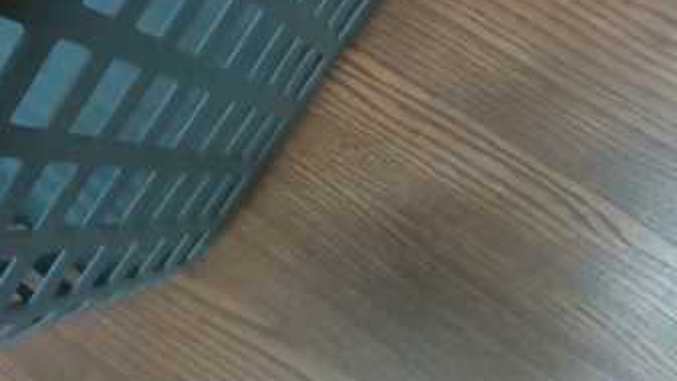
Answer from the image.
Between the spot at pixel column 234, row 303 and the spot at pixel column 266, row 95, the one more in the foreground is the spot at pixel column 266, row 95.
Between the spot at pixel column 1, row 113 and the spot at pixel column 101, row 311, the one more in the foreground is the spot at pixel column 1, row 113.
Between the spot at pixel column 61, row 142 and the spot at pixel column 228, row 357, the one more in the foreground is the spot at pixel column 61, row 142.
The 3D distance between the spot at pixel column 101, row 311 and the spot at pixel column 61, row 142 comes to 0.24 metres.
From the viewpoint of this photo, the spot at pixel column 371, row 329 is 0.37 metres away.
